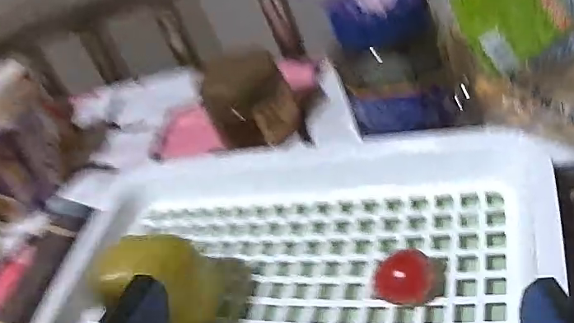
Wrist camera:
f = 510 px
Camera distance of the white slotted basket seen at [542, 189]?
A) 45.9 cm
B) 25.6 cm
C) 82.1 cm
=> B
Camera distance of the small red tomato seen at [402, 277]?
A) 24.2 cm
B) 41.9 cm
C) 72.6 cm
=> A
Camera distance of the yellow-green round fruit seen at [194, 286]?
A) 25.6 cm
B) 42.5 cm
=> A
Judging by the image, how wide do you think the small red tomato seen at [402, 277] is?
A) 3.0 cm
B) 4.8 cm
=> A
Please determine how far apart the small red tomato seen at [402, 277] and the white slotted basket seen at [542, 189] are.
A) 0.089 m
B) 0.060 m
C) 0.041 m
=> A
